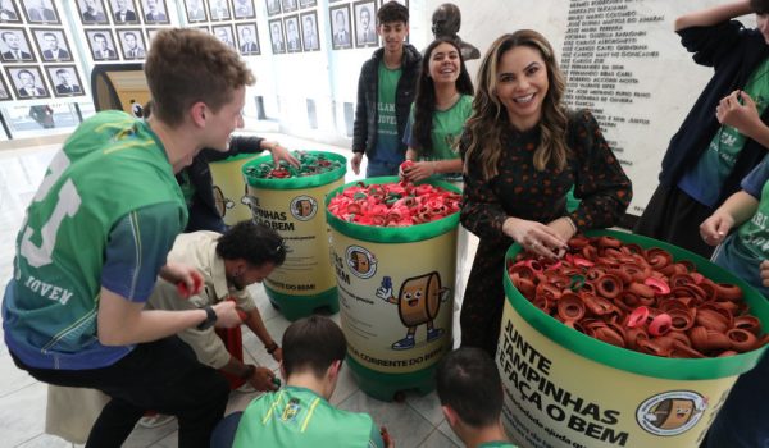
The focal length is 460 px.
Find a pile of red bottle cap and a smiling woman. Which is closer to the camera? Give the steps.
Pile of red bottle cap: pixel (394, 204), depth ≈ 183.4 cm
Smiling woman: pixel (528, 173), depth ≈ 148.1 cm
Compare the depths: 148.1 < 183.4
Answer: smiling woman
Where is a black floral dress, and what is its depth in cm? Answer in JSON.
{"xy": [532, 205], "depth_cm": 152.2}
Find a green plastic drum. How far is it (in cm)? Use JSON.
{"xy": [395, 297], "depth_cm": 167.2}
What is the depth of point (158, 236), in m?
1.030
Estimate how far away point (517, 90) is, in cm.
141.0
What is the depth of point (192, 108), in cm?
111.6
